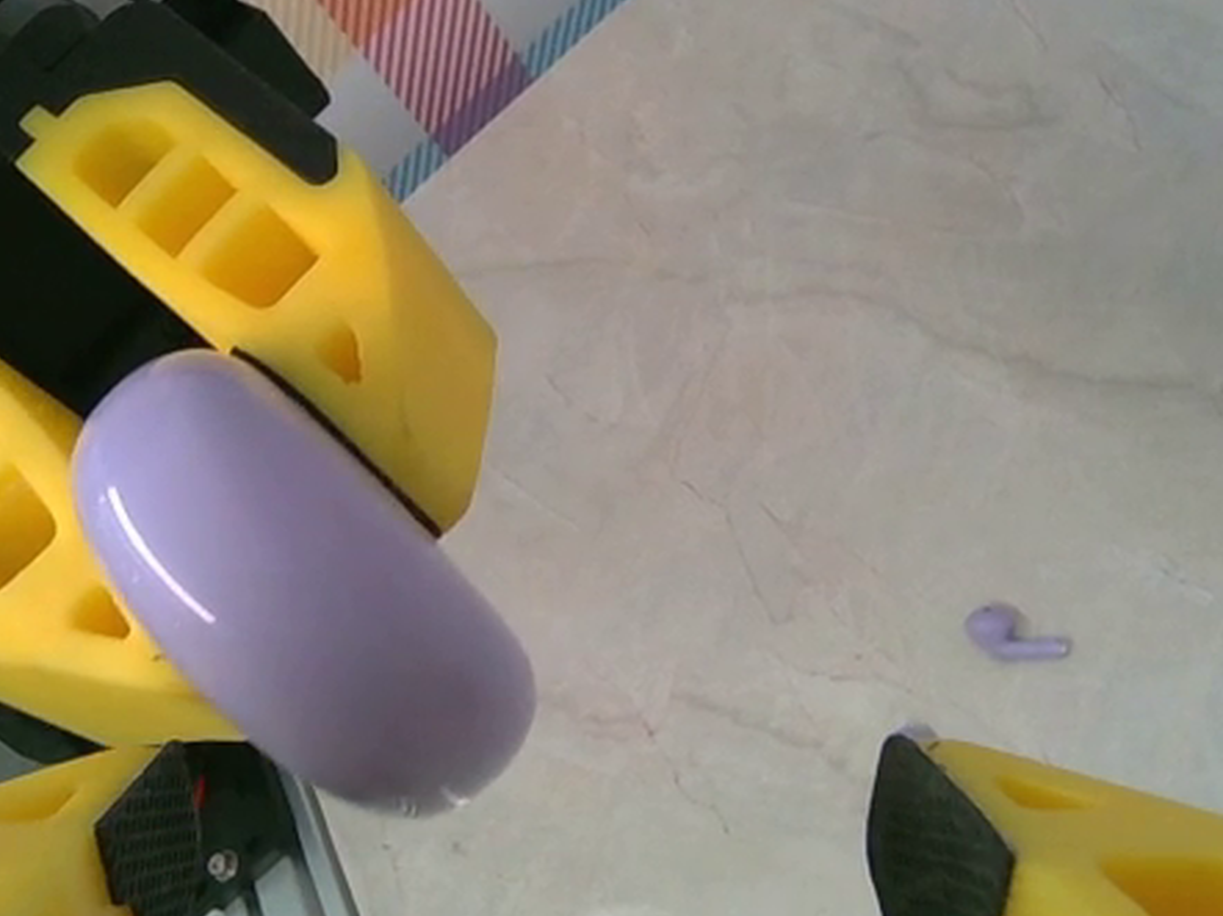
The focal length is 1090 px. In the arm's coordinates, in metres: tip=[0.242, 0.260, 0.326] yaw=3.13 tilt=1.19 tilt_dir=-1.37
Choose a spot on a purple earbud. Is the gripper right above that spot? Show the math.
Purple earbud: at (997, 624)
Where the gripper would land: (530, 801)
Gap right in the picture ≈ 0.023 m
Gap up in the picture ≈ 0.145 m
Picture right, in the arm's axes = (cos(yaw), sin(yaw)) = (cos(3.13), sin(3.13)) = (-1.000, 0.012)
Picture up, in the arm's axes = (-sin(yaw), cos(yaw)) = (-0.012, -1.000)
Move = gap right × picture right + gap up × picture up = 0.023 × (-1.000, 0.012) + 0.145 × (-0.012, -1.000) = (-0.025, -0.145) m
Target = tip + move = (0.242, 0.260) + (-0.025, -0.145) = (0.217, 0.115) m
Length of the move = √((-0.025)² + (-0.145)²) = 0.147 m
Lined up (within 0.02 m)? 0.147 ≥ 0.02, so no
